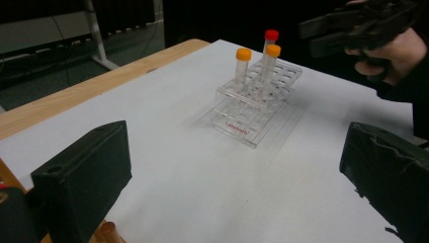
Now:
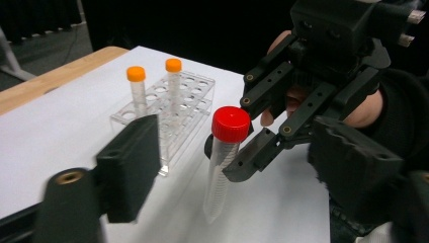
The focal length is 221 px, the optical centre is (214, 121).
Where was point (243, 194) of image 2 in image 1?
[326, 174]
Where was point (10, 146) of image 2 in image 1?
[131, 107]
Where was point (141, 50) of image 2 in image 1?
[221, 43]
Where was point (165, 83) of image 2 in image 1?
[257, 68]
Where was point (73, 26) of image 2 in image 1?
[148, 25]
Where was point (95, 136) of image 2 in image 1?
[192, 108]
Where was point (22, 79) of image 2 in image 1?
[106, 67]
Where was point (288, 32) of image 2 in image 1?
moved
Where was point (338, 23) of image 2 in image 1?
out of view
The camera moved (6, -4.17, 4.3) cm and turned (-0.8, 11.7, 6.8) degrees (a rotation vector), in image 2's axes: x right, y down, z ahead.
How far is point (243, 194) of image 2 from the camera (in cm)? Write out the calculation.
Match in image 1: (326, 174)
Lens distortion: small
Without the rotation = (326, 174) rotated by (0.8, -11.7, -6.8) degrees = (279, 157)
Disparity in y = 157 - 194 = -37 px
Pixels from centre = 157 - 121 = 36 px
Depth = (focal length · move down - pixels from centre · move ahead) / disparity = (221 · (-4.17) - 36 · 4.3) / (-37) = (-921.57 - 154.8) / (-37) = -1076.37 / (-37) = 29.1 cm
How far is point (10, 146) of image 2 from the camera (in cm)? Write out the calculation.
Match in image 1: (131, 107)
Lens distortion: small
Without the rotation = (131, 107) rotated by (0.8, -11.7, -6.8) degrees = (73, 116)
Disparity in x = 73 - 10 = 63 px
Pixels from centre = 73 - 214 = -141 px
Depth = (focal length · move right - pixels from centre · move ahead) / disparity = (221 · 6 - (-141) · 4.3) / 63 = (1326 - (-606.3)) / 63 = 1932.3 / 63 = 30.7 cm
